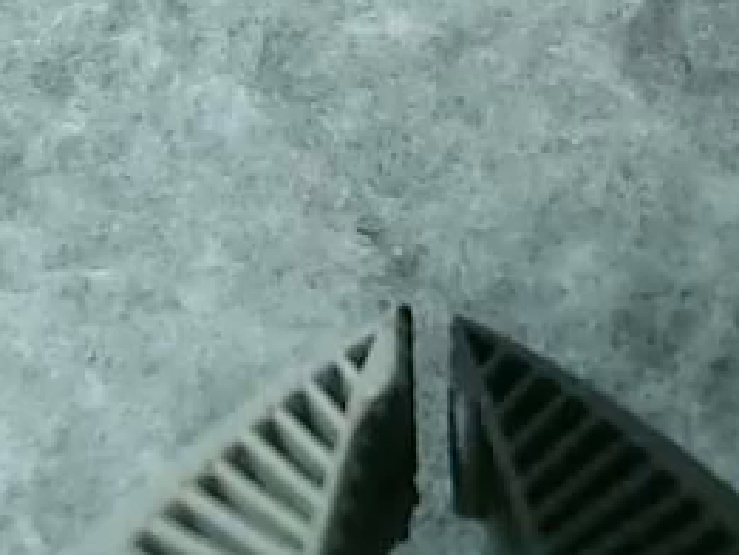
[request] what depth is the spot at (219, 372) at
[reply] Close to 153 mm.
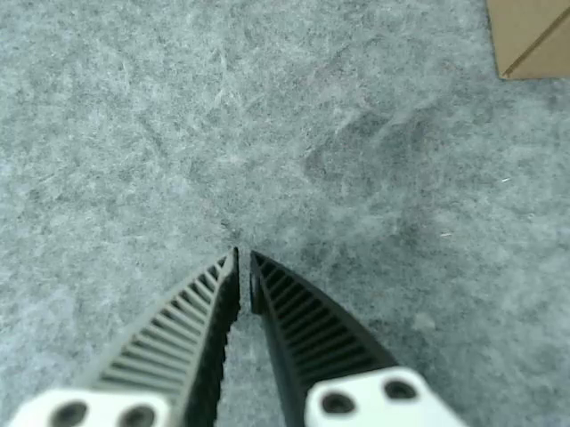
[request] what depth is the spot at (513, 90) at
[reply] Close to 158 mm.
